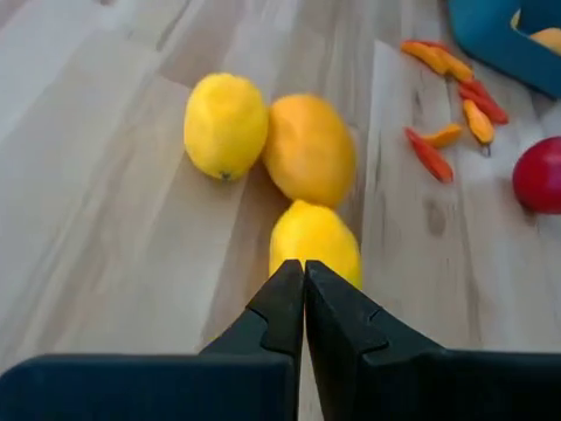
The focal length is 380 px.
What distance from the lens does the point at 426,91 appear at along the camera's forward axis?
0.384m

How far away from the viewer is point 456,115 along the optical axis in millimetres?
383

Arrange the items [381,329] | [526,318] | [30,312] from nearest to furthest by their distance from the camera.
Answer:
[381,329] < [30,312] < [526,318]

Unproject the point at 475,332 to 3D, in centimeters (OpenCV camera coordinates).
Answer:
(13.3, 8.3, 25.9)

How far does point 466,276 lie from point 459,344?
5.4 cm

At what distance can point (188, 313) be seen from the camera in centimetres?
19.4

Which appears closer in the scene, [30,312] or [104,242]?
[30,312]

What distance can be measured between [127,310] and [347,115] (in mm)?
229

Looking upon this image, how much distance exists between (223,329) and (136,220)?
76 mm

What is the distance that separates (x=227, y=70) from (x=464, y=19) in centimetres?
32.0

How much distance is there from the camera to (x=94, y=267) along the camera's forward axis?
0.187m

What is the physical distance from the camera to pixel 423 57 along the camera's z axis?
0.403 metres

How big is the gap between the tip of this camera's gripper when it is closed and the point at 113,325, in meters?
0.116

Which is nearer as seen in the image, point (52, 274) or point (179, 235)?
point (52, 274)

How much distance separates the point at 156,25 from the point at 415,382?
12.27 inches

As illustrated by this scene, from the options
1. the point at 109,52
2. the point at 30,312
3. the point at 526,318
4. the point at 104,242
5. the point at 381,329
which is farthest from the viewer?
the point at 526,318

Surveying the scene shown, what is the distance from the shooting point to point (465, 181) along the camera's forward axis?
0.336 m

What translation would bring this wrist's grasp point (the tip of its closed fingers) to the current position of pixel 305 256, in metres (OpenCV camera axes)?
(0.005, 0.003, 0.076)

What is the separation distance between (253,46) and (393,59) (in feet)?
0.518

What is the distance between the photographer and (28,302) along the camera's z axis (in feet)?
0.555

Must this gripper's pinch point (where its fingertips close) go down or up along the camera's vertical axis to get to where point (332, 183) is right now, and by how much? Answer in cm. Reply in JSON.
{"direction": "up", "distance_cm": 3.6}

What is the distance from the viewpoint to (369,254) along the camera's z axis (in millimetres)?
258

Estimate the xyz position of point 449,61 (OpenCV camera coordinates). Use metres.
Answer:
(0.180, -0.159, 0.407)

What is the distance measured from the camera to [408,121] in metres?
0.348

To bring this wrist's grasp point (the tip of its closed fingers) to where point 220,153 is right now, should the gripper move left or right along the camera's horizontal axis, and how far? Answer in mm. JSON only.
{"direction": "left", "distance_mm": 41}

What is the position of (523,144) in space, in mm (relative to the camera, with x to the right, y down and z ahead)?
(257, -70, 406)

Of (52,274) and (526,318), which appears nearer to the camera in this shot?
(52,274)
